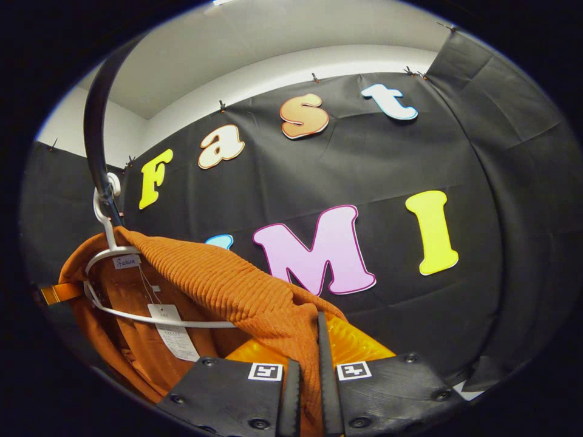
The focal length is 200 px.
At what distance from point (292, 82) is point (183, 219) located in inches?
35.01

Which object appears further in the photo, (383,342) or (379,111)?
(379,111)

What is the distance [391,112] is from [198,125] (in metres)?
0.89

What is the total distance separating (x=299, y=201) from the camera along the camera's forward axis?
1.967ft

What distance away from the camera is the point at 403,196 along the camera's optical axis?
0.52 meters

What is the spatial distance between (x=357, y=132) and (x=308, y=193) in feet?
1.04

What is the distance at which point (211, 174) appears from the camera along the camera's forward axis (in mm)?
707

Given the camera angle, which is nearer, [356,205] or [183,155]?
[356,205]

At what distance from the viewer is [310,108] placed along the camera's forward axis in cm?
65.9

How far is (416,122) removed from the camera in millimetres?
547

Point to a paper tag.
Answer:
[177,340]

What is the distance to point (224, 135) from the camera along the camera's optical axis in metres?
0.74

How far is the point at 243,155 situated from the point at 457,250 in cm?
84.2

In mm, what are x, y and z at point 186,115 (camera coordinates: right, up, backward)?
(-960, 1044, -1299)

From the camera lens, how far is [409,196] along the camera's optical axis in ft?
1.69

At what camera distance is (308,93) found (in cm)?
68.4

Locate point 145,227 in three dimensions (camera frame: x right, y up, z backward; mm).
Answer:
(-727, -42, -756)
